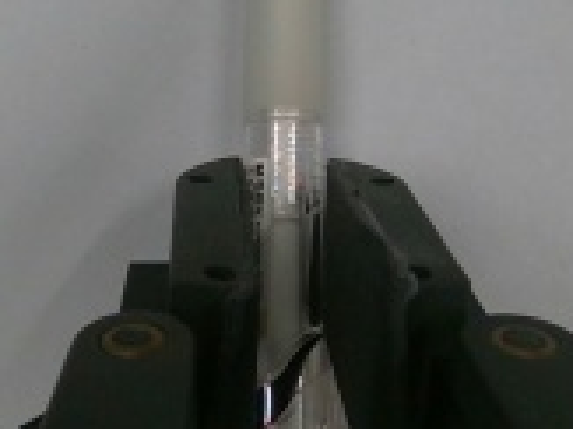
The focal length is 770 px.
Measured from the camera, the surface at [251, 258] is 80 millimetres away.
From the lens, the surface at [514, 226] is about 112 millimetres away.
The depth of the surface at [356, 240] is 85 millimetres.
